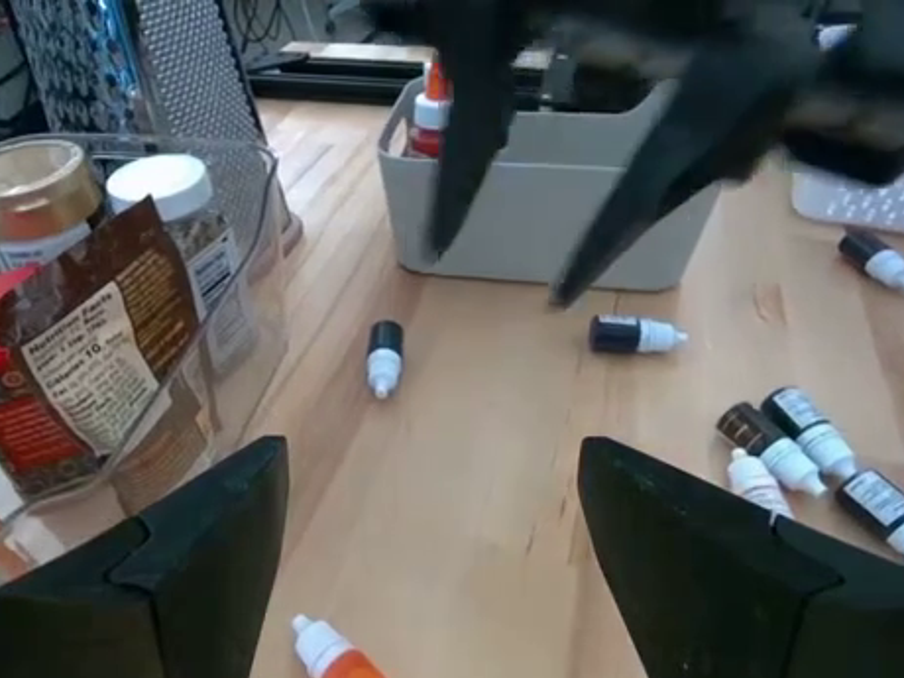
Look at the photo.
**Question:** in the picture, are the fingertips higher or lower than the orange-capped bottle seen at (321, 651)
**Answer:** Higher.

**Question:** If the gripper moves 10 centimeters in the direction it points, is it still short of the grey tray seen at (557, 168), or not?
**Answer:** Yes.

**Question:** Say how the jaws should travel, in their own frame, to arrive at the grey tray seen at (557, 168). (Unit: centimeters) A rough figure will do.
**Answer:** Right: 8 centimeters, up: 4 centimeters, forward: 23 centimeters.

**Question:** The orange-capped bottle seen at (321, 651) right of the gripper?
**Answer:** No.

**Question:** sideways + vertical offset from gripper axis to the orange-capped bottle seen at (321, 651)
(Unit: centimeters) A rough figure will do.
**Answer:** Left: 3 centimeters, down: 11 centimeters.

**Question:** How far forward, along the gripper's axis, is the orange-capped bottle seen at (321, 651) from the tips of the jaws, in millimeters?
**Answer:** 75 millimeters.

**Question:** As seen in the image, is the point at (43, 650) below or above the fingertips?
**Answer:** Below.

